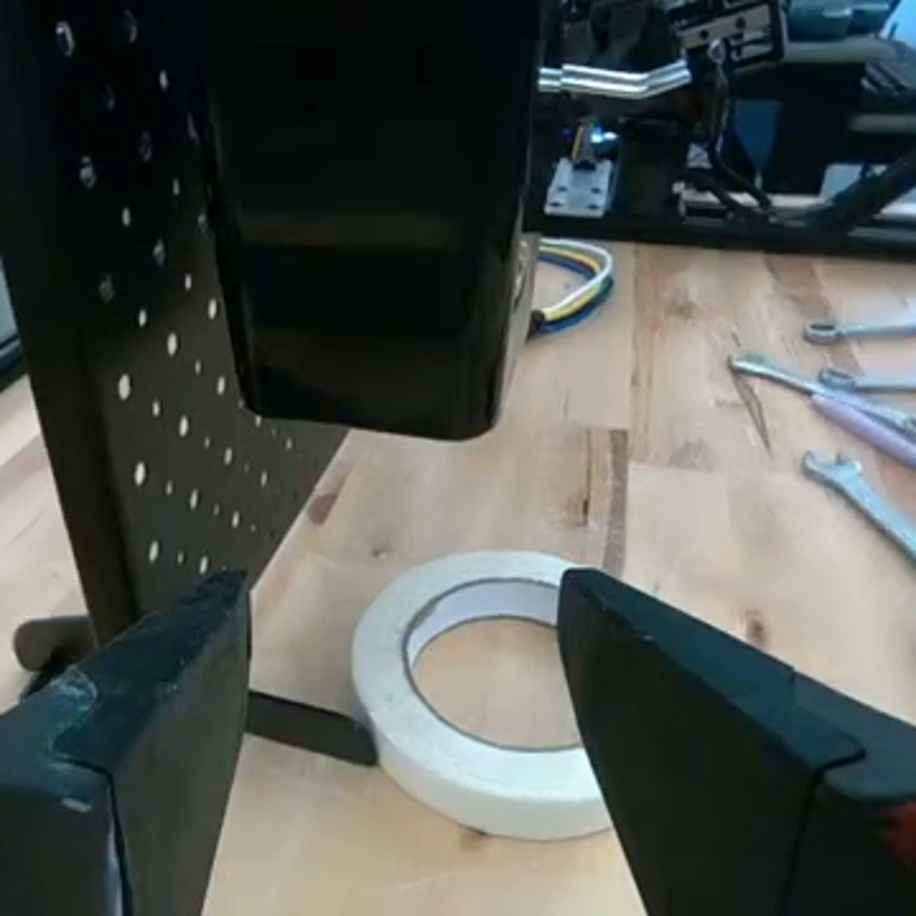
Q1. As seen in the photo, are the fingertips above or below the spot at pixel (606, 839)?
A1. Above.

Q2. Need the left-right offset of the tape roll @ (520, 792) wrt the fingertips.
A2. Right 41 mm.

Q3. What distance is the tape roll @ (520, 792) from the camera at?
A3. 240 mm.

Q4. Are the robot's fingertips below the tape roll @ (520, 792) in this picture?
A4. No.

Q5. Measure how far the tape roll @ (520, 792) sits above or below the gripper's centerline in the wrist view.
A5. Down 116 mm.

